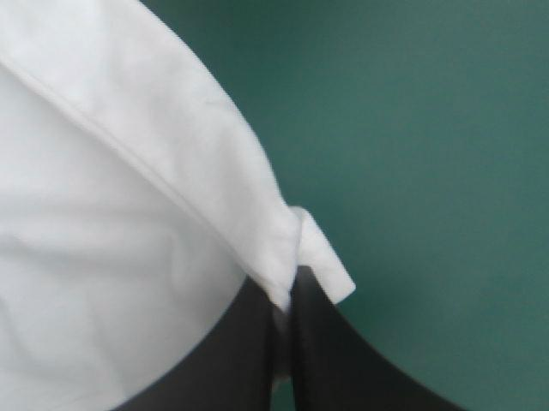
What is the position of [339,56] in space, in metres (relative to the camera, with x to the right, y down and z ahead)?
(0.028, -0.054, 0.179)

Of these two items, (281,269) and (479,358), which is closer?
(281,269)

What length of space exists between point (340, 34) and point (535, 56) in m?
0.079

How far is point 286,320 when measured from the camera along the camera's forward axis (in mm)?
108

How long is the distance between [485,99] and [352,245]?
8.1 centimetres

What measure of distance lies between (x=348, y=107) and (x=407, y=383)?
0.129 meters

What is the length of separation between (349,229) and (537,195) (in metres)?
0.077

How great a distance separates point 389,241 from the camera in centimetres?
17.7

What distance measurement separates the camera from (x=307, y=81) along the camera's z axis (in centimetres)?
18.0

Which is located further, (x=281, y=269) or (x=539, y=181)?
(x=539, y=181)

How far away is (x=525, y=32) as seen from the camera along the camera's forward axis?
174 mm

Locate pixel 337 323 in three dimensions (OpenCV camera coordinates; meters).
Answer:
(0.013, 0.028, 0.087)

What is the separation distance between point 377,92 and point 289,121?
0.039 meters

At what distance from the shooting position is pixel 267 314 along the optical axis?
0.302ft

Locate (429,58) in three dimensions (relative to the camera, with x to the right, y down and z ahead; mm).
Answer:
(64, -53, 177)

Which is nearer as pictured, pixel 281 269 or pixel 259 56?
pixel 281 269

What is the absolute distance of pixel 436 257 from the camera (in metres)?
0.176

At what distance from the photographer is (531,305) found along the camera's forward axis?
17.4 centimetres

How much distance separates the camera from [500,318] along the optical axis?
174 mm

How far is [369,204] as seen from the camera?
0.178 metres

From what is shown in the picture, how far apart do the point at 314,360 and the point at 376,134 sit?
0.400ft
